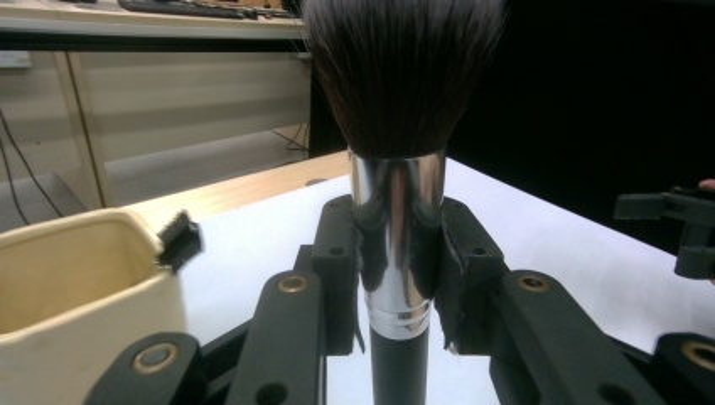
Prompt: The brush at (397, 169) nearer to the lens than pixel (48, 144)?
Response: yes

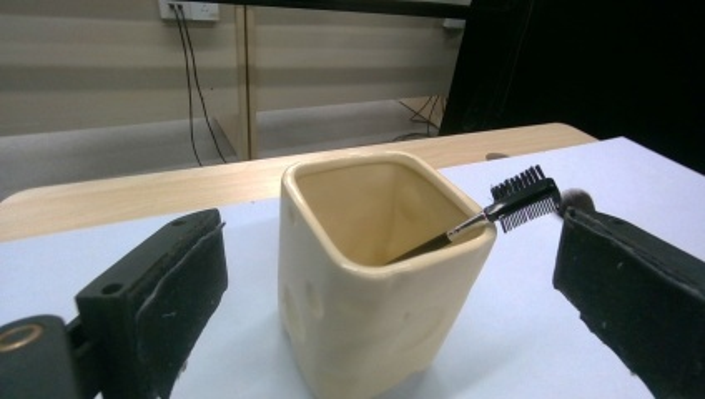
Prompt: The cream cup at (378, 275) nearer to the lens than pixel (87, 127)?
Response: yes

